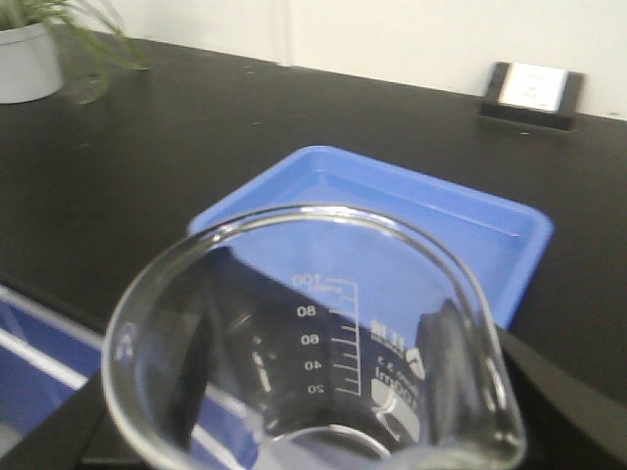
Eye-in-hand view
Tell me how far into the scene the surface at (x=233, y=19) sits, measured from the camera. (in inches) About 42.8 inches from the camera.
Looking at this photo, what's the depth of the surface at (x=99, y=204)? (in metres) Roughly 0.622 metres.
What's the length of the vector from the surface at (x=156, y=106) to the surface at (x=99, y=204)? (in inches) Around 12.5 inches.
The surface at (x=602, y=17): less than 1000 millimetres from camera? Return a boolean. True
